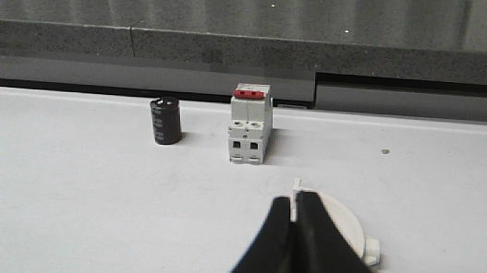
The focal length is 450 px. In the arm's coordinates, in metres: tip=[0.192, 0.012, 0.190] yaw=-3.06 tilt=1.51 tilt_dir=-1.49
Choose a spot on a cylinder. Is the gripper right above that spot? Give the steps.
Cylinder: at (164, 107)
Spot straight below the gripper: below the picture
Gap right in the picture ≈ -0.144 m
Gap up in the picture ≈ 0.353 m
Picture right, in the arm's axes = (cos(yaw), sin(yaw)) = (cos(-3.06), sin(-3.06)) = (-0.997, -0.082)
Picture up, in the arm's axes = (-sin(yaw), cos(yaw)) = (0.082, -0.997)
Move = gap right × picture right + gap up × picture up = -0.144 × (-0.997, -0.082) + 0.353 × (0.082, -0.997) = (0.173, -0.340) m
Target = tip + move = (0.192, 0.012) + (0.173, -0.340) = (0.365, -0.328) m
Distance to move = √(0.173² + (-0.340)²) = 0.381 m
Lined up (within 0.02 m)? 0.381 ≥ 0.02, so no
